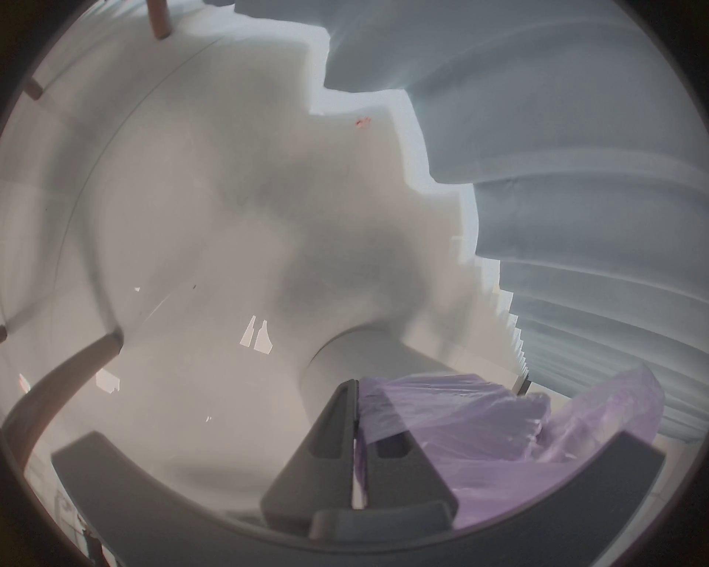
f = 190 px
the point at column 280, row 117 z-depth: 7.0 inches
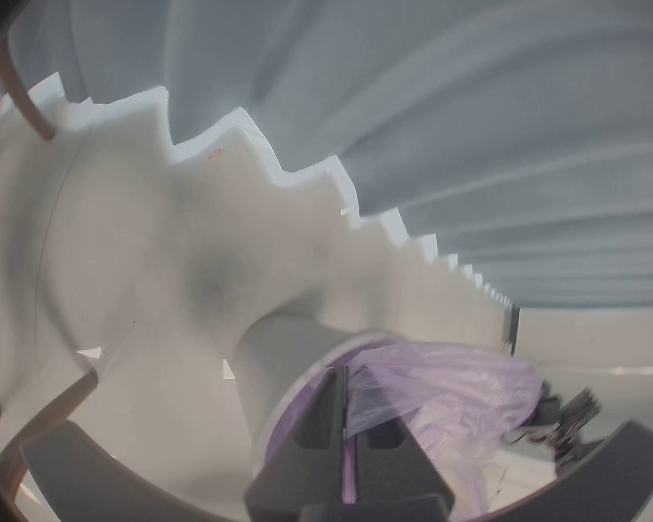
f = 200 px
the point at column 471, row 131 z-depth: 8.8 inches
